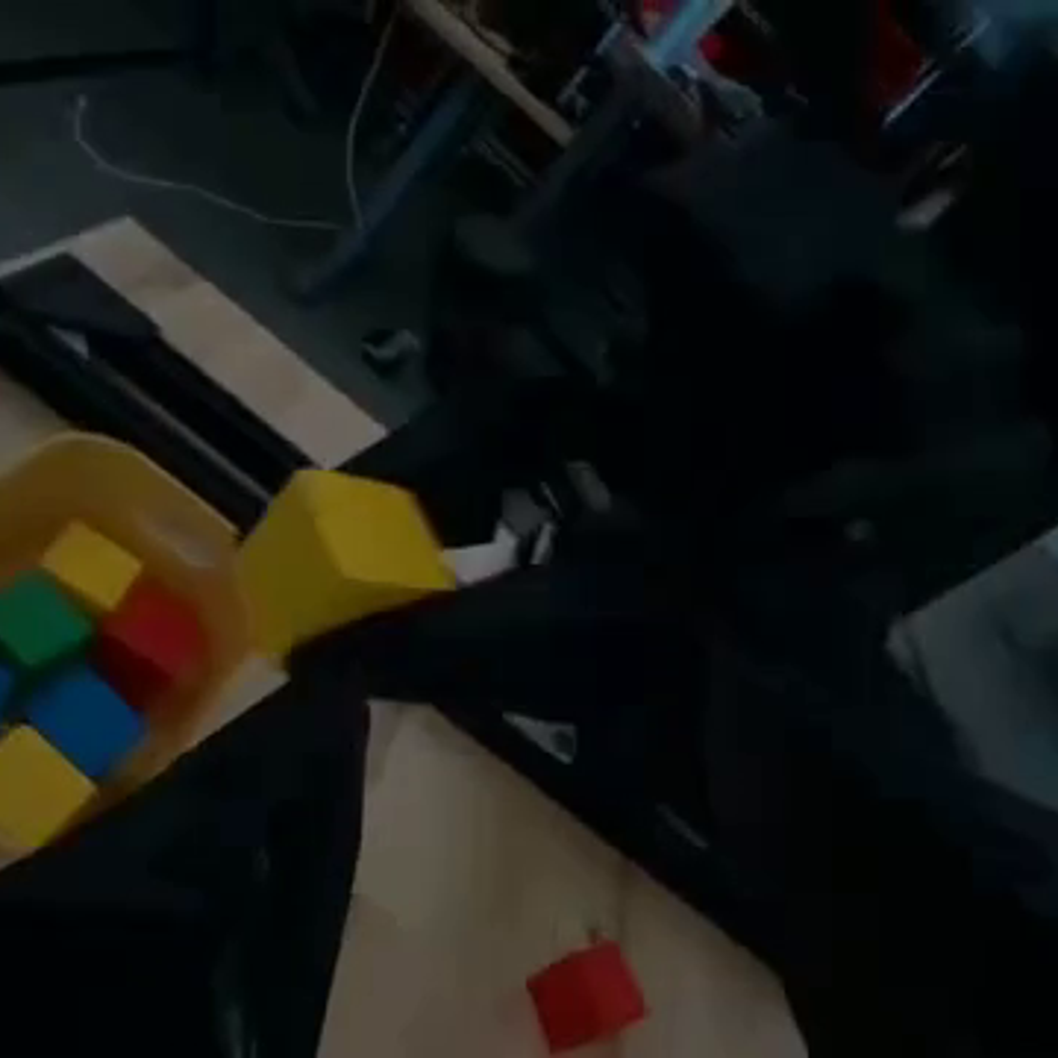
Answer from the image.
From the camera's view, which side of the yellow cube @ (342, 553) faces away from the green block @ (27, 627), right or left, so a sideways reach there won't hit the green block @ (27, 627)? Right.
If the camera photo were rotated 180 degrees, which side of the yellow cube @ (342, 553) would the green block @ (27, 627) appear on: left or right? Right.
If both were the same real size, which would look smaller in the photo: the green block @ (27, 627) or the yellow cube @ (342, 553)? The green block.
